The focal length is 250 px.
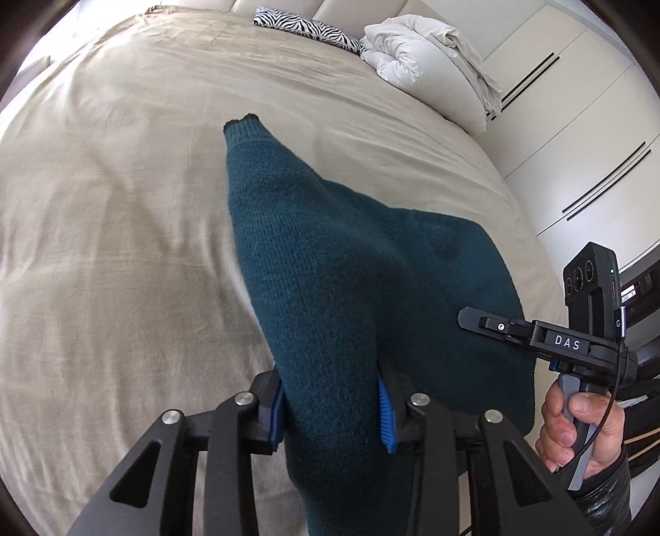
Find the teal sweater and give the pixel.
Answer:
[351, 288]

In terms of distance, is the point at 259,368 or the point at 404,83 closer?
the point at 259,368

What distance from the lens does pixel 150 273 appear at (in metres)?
0.129

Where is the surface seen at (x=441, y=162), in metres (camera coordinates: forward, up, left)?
(0.465, 0.266, -0.244)

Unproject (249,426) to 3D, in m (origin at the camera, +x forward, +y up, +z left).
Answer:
(0.066, -0.044, 0.025)

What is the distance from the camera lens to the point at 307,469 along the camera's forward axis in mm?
76

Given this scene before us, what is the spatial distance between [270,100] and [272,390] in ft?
1.171

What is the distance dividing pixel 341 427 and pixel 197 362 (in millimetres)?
94

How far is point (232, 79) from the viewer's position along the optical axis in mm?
270

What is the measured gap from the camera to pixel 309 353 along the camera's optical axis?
3.40 inches

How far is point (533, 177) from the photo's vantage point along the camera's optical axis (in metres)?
1.212

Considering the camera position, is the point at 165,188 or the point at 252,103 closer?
the point at 165,188

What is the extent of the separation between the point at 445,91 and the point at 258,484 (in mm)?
1227

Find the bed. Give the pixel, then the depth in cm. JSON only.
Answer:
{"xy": [123, 205], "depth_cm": 13.2}

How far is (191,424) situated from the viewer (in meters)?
0.062

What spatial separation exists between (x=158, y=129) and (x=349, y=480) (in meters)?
0.301

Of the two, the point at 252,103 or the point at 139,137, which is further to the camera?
the point at 252,103

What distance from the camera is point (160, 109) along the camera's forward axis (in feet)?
0.588

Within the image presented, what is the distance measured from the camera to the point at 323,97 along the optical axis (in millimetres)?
361
